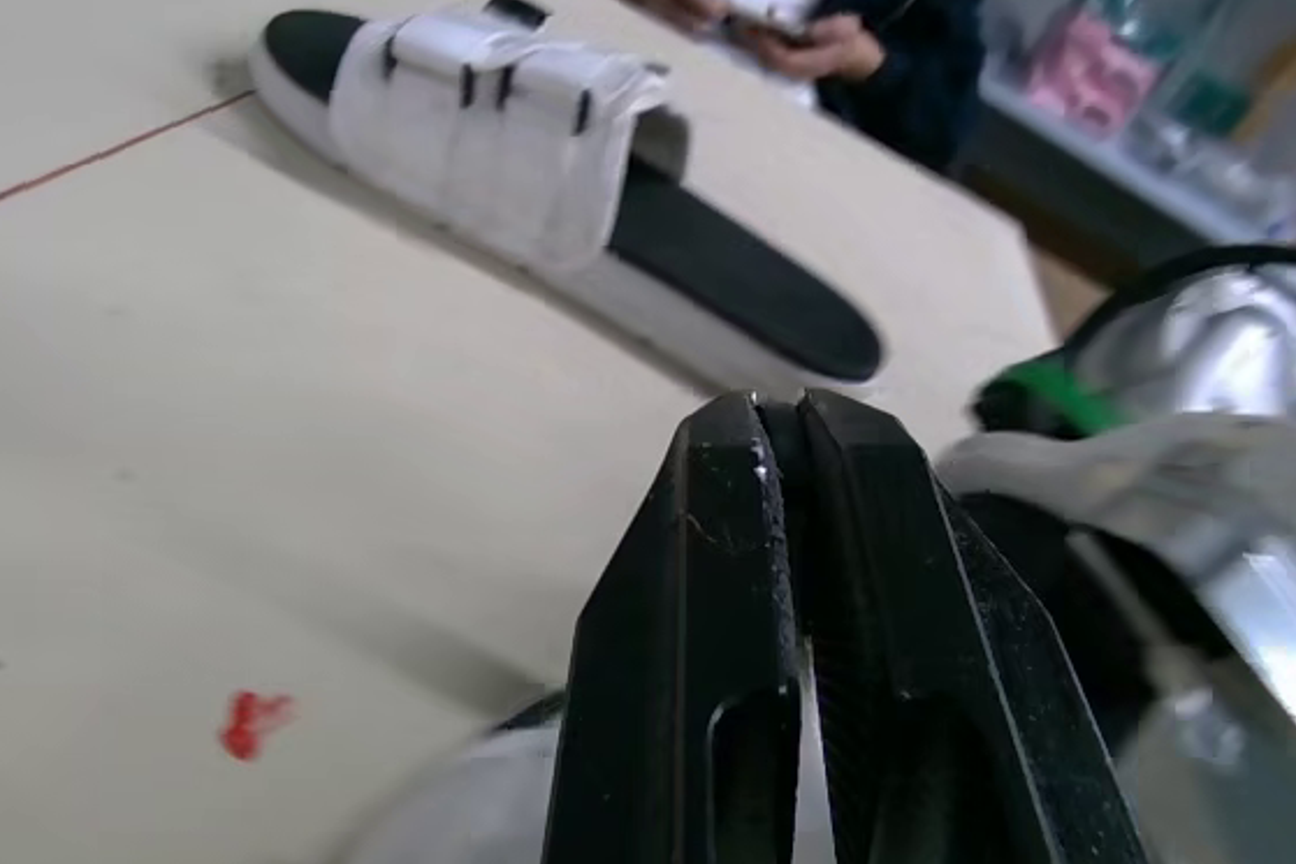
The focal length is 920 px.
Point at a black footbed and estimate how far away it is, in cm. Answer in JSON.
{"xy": [671, 235], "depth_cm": 35.3}
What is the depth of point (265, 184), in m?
0.308
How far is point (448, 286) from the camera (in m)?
0.310
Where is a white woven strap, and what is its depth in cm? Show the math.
Position in the image: (499, 128)
Edges: (341, 64), (623, 179)
Size in pixels = √((623 − 341)² + (179 − 64)²) = 305 px
Actual size ≈ 10.5 cm
Depth = focal length × actual size ÷ size in pixels = 920 × 10.5 ÷ 305 = 31.7 cm
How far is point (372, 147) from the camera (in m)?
0.317
